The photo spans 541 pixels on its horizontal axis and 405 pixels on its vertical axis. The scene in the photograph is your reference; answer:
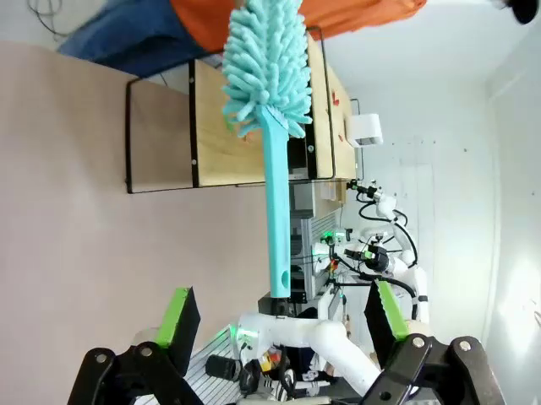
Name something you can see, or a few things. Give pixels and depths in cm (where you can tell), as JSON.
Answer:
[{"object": "shelf", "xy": [221, 155], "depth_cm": 49.8}, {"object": "duster", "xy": [264, 63]}]

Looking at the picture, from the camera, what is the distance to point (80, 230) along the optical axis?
41.2 centimetres

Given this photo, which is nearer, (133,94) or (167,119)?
(133,94)

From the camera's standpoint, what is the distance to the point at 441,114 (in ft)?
10.241

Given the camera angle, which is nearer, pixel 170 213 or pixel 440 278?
pixel 170 213

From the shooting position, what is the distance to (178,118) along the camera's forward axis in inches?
25.34

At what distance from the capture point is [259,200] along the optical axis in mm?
1022

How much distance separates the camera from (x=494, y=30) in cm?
163.5

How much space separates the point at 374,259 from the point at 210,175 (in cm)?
77.2

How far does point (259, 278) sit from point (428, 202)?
304.9cm

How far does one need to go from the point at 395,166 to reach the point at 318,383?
2537mm

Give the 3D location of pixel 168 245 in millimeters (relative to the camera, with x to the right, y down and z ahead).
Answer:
(-211, 78, 606)

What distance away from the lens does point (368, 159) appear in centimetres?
353.7

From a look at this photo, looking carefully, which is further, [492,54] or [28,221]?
[492,54]

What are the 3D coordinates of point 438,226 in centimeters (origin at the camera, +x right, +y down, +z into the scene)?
(202.4, 23.5, 334.3)

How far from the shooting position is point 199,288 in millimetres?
692

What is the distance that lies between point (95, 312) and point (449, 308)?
13.533ft

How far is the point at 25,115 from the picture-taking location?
31.5 centimetres
